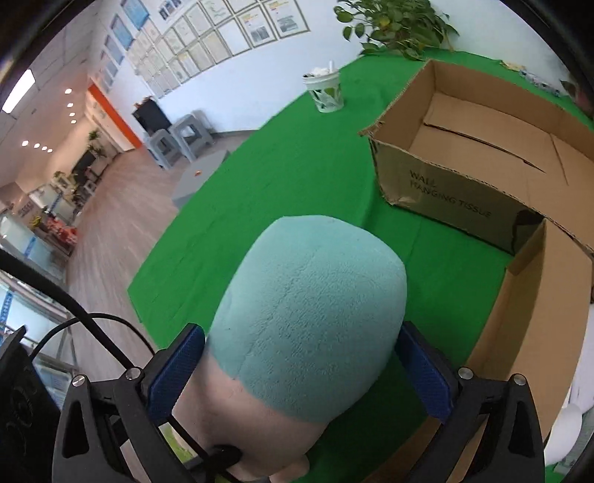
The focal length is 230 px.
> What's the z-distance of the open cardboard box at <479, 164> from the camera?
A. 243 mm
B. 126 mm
A. 243 mm
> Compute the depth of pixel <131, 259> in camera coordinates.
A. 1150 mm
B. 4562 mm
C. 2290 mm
C. 2290 mm
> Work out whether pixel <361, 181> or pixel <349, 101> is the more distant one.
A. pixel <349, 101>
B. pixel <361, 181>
A. pixel <349, 101>
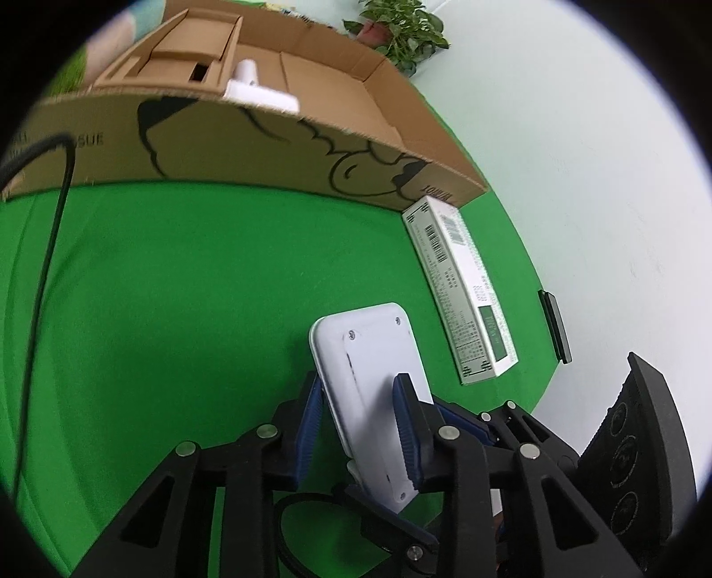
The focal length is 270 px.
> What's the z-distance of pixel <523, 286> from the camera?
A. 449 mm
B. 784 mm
A. 449 mm
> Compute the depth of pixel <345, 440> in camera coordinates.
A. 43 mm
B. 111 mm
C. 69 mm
B. 111 mm
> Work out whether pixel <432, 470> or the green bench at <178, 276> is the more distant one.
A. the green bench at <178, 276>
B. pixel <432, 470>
A. the green bench at <178, 276>
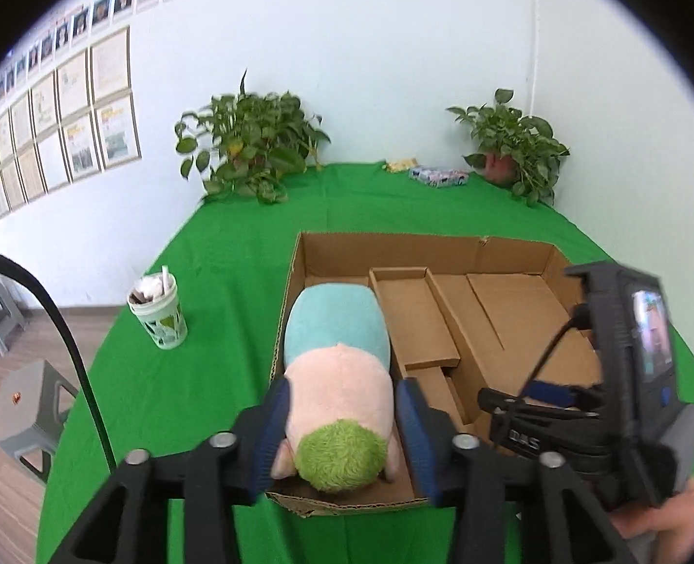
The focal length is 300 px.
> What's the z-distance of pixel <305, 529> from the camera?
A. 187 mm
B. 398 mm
A. 187 mm
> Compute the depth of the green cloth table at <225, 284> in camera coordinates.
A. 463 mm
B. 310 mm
A. 463 mm
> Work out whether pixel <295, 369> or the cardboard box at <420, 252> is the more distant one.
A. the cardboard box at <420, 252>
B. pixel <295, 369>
A. the cardboard box at <420, 252>
